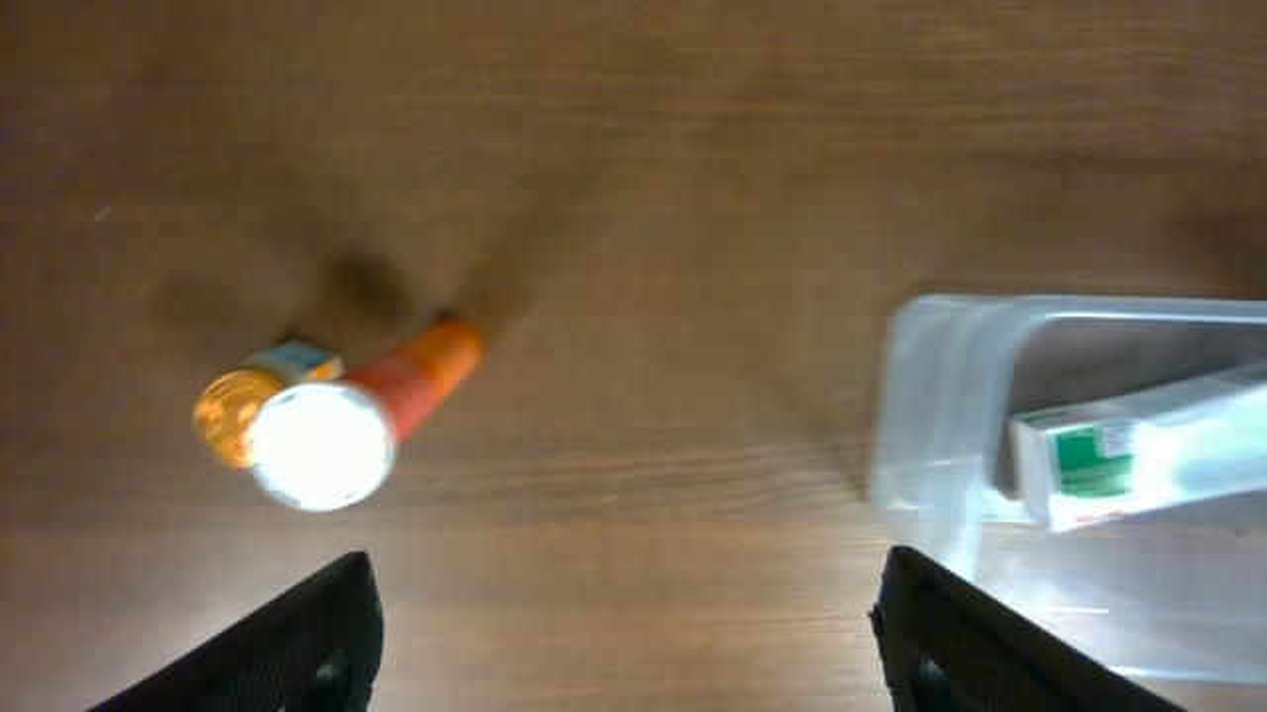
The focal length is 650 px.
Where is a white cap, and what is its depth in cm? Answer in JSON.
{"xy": [323, 444], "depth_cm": 16.8}
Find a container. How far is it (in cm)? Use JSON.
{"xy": [1141, 586], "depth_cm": 32.8}
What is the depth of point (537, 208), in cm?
29.0
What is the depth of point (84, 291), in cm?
29.5
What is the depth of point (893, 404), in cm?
30.9
